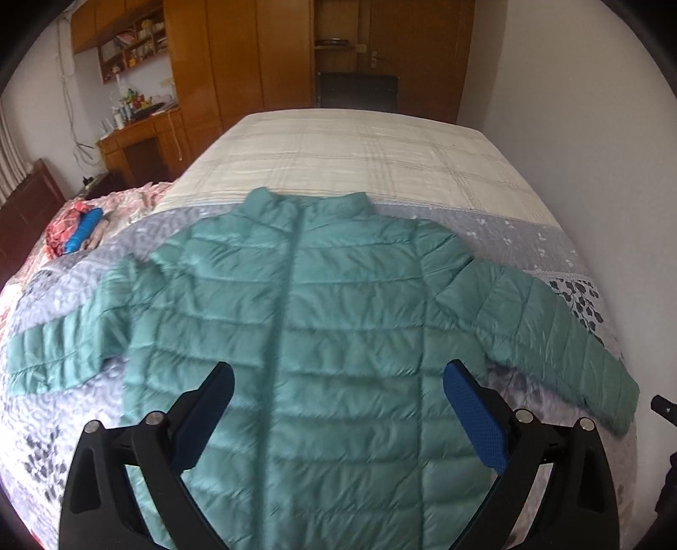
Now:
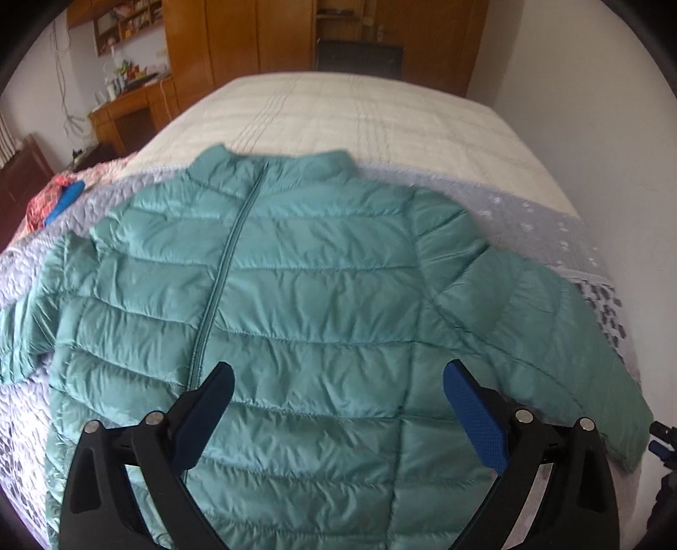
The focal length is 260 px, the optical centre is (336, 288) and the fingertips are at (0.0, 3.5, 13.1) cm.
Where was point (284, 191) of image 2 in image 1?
[322, 227]
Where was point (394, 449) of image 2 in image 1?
[417, 393]
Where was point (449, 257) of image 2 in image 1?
[444, 269]
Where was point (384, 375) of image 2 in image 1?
[406, 346]
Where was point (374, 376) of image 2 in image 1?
[400, 348]
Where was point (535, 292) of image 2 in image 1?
[508, 289]
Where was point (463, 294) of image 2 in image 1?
[454, 293]
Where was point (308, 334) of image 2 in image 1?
[354, 324]
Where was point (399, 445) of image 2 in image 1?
[420, 391]
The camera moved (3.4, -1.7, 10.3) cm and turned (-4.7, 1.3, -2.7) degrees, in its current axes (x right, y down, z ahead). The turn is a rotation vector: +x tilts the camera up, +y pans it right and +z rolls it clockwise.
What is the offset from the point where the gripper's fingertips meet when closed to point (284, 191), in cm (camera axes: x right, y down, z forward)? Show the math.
Same point in image 1: (322, 227)
Lens distortion: too large to triangulate
Estimated depth ~ 26.0 cm
Right of the camera ~ -5.6 cm
Down from the camera ~ -10.3 cm
Offset = (right, down, depth) - fingertips = (-5.6, -10.3, 26.0) - (0.0, 3.5, 13.1) = (-5.6, -13.8, 12.9) cm
Between the fingers? no
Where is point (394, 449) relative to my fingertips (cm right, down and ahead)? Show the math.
Same point in image 1: (417, 393)
Lens distortion: too large to triangulate
Estimated depth ~ 14.6 cm
Right of the camera ~ 3.9 cm
Down from the camera ~ 10.7 cm
Offset = (right, down, depth) - fingertips = (3.9, 10.7, 14.6) - (0.0, 3.5, 13.1) = (3.9, 7.2, 1.5) cm
Between the fingers? no
